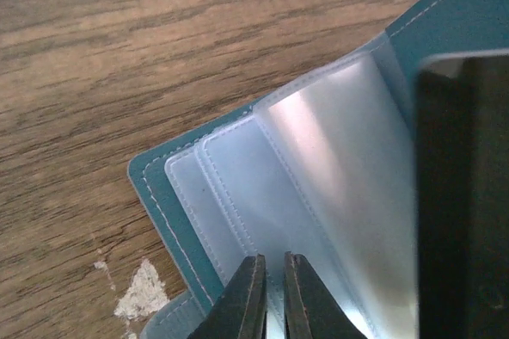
The sideways and vertical offset from the gripper's axis to the teal card holder at x=279, y=167 is one millimetre right and twenty-eight millimetres up.
The teal card holder at x=279, y=167 lies ahead of the gripper tips, along the gripper axis, by twelve millimetres.
